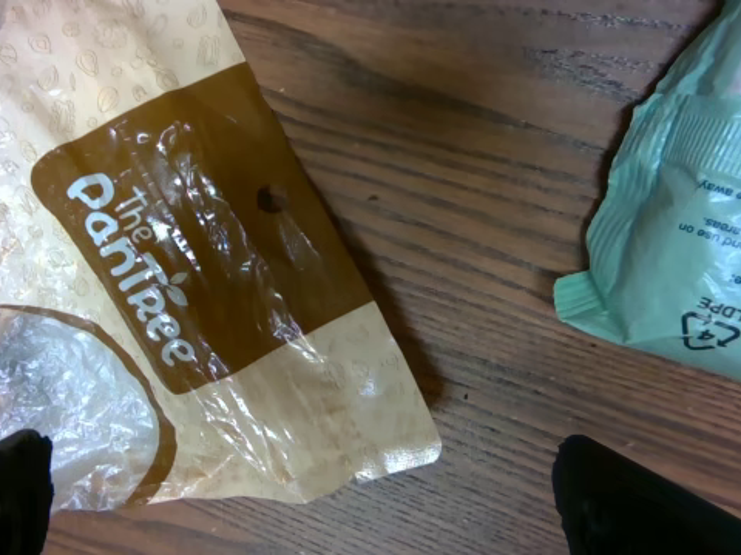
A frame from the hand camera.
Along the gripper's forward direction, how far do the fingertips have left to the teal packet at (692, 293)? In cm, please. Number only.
1.1
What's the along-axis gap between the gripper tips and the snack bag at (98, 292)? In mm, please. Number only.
47
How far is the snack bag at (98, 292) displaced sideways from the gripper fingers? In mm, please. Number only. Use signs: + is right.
-58
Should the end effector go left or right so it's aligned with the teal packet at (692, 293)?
right
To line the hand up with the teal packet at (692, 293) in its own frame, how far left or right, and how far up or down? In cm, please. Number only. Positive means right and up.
[7.0, 3.0]
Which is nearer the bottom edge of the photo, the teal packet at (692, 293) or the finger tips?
the finger tips
